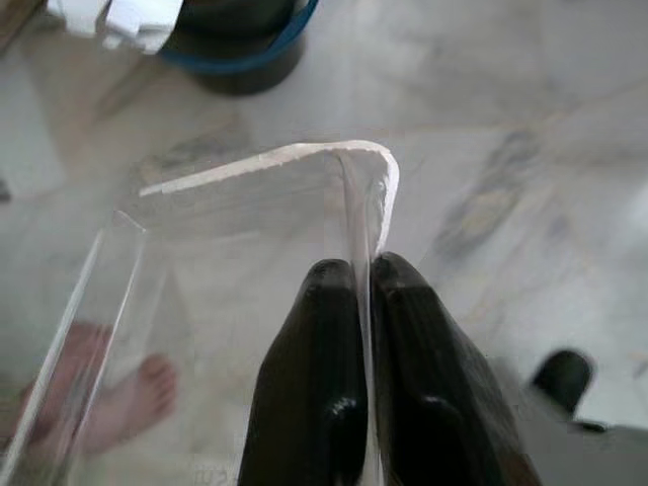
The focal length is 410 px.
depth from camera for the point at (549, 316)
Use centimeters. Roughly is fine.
Roughly 63 centimeters
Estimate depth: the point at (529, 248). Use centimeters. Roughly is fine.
Roughly 64 centimeters
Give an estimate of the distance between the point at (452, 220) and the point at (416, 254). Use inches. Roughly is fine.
Roughly 3 inches
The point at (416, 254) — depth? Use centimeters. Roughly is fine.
Roughly 66 centimeters
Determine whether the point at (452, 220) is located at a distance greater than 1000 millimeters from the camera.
Nope
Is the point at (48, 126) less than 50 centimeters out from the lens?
Nope
